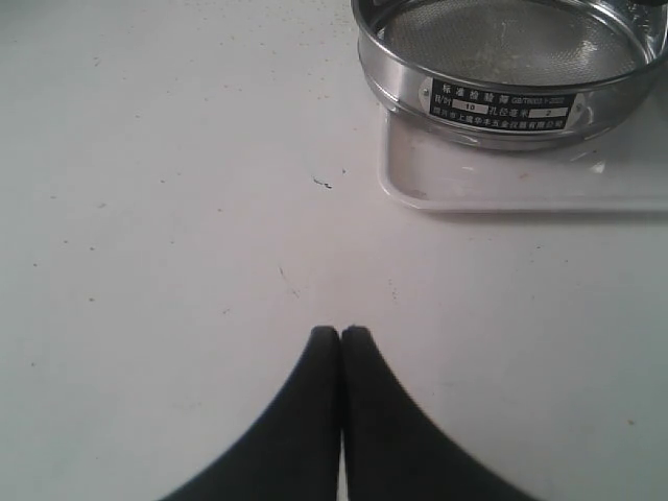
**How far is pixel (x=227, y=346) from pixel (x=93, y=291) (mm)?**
86mm.

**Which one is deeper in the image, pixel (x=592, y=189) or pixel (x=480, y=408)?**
Pixel (x=592, y=189).

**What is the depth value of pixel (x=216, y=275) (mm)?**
276mm.

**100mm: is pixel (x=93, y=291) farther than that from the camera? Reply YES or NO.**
YES.

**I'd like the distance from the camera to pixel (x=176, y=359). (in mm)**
242mm.

